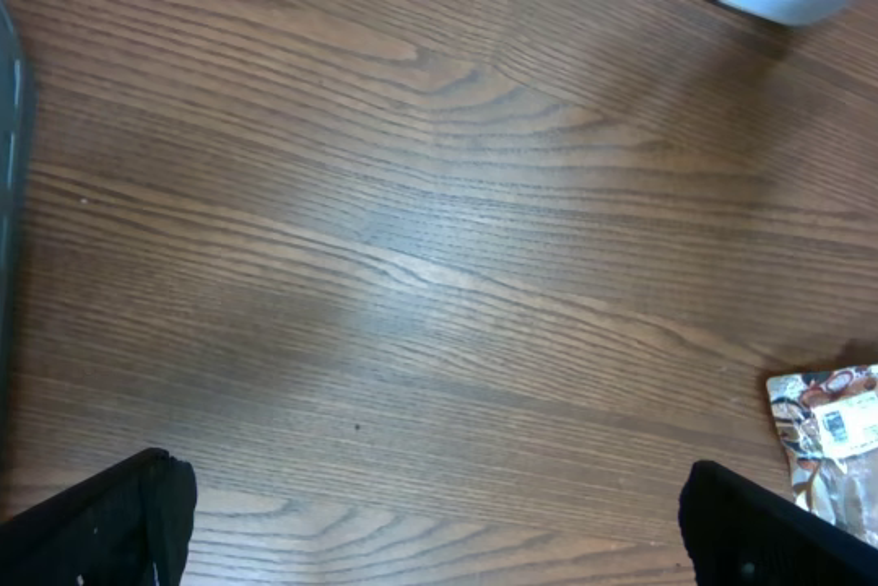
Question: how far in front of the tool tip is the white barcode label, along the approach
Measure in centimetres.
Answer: 22.9

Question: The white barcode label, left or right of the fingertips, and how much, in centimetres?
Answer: right 30.1

